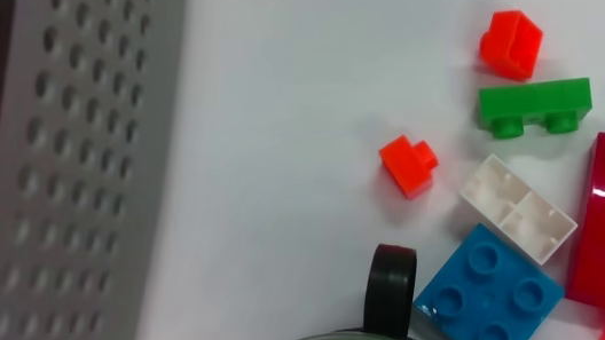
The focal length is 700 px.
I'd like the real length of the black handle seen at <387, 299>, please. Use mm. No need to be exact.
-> 21 mm
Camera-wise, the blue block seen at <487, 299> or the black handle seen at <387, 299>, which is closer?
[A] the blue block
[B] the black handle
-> [B]
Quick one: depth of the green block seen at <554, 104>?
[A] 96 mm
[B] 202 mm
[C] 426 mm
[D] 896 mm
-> [B]
